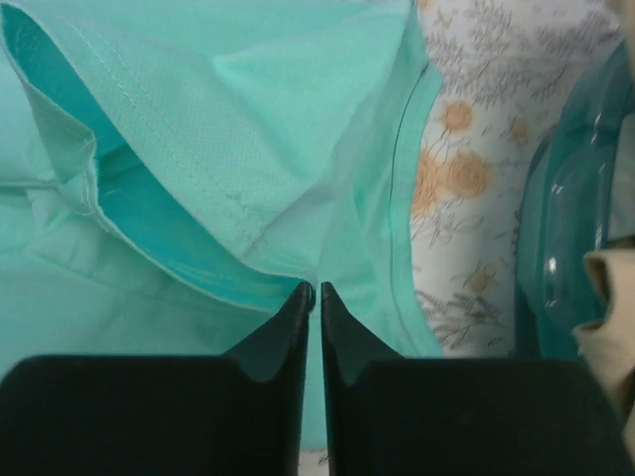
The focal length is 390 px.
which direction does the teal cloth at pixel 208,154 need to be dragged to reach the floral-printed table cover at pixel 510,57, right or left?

right

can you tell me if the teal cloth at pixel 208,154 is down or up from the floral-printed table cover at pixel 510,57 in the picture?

down

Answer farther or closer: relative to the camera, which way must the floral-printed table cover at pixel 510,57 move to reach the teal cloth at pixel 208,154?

closer

